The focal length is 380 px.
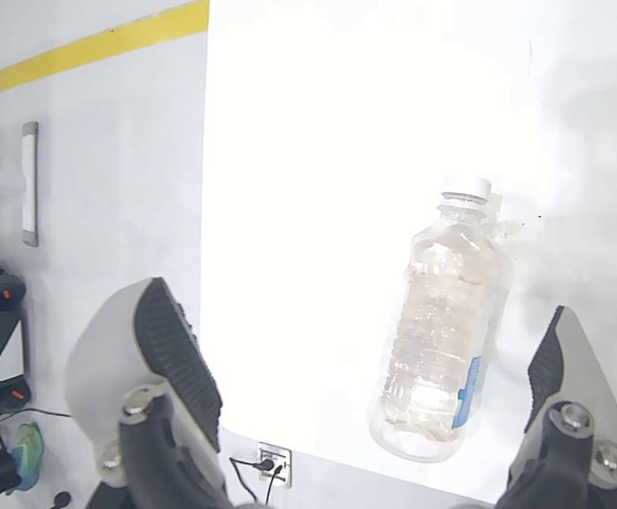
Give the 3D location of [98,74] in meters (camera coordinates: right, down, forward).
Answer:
(-0.726, -0.623, 1.432)

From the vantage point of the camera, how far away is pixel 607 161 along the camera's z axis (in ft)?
0.71

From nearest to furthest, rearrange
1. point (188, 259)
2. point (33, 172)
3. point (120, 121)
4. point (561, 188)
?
point (561, 188) → point (188, 259) → point (120, 121) → point (33, 172)

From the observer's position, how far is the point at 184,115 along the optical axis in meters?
1.23

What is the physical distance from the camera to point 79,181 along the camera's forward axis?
1.47 meters

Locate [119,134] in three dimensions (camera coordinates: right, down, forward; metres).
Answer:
(-0.632, -0.399, 1.375)

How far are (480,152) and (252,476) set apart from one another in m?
1.15

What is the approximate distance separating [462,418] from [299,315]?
15.8 centimetres

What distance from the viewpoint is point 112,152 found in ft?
4.57

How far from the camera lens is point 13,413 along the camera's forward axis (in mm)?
1615

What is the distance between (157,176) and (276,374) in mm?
1109

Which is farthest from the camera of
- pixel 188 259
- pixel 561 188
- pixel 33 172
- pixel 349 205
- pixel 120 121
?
pixel 33 172

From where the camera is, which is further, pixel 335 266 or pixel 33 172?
pixel 33 172

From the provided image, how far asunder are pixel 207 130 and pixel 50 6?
1736 mm

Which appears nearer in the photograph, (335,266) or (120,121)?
(335,266)

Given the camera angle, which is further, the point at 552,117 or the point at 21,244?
the point at 21,244

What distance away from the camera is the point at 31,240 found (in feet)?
5.20

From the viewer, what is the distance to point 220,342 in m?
0.37

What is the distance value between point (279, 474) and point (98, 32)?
160.5 centimetres

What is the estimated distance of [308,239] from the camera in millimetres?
321

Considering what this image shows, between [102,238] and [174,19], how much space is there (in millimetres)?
755

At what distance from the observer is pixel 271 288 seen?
33.8 cm

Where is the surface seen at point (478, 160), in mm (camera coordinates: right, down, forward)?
(119, -67, 256)
